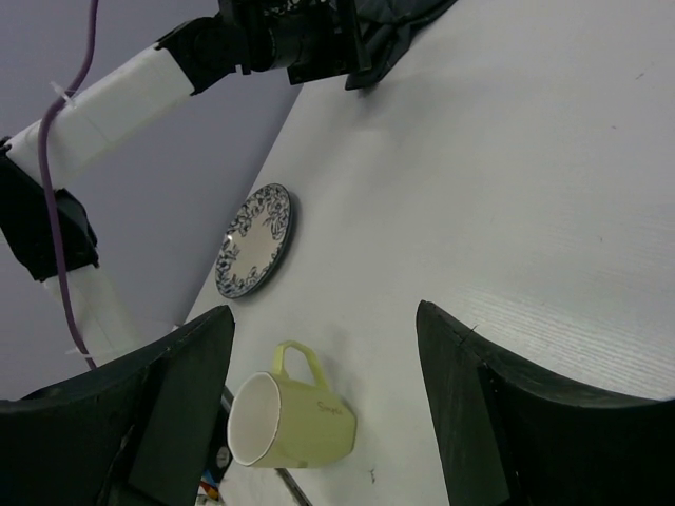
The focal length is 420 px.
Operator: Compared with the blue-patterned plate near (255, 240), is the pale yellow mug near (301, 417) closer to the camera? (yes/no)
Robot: Yes
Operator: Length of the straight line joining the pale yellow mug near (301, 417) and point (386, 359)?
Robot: About 111 millimetres
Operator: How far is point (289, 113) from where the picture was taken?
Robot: About 874 millimetres
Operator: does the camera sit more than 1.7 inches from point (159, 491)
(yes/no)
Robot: Yes
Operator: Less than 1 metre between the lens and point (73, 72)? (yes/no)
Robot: Yes
